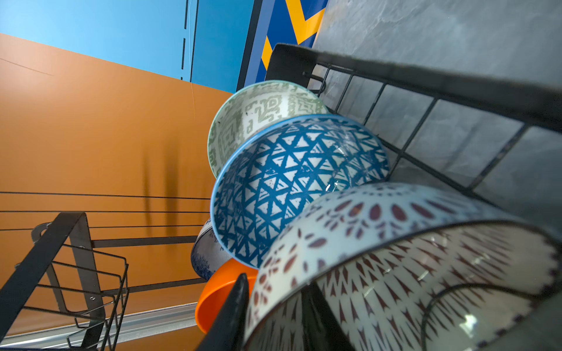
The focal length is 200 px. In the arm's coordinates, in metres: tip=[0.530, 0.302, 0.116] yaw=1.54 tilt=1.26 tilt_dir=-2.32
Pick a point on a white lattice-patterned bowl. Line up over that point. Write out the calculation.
White lattice-patterned bowl: at (395, 273)
Where the gripper would land: (382, 265)
Gap right in the picture ~ 0.008 m
Gap up in the picture ~ -0.003 m
Picture right, in the arm's axes = (cos(yaw), sin(yaw)) = (cos(1.54), sin(1.54)) = (0.031, 1.000)
Picture up, in the arm's axes = (-sin(yaw), cos(yaw)) = (-1.000, 0.031)
Move = gap right * picture right + gap up * picture up = 0.008 * (0.031, 1.000) + (-0.003) * (-1.000, 0.031) = (0.003, 0.008) m
New position = tip + move = (0.530, 0.302) + (0.003, 0.008) = (0.533, 0.310) m
Length of the move = sqrt(0.003**2 + 0.008**2) = 0.009 m
Lined up before moving (within 0.02 m)? 0.009 < 0.02, so yes
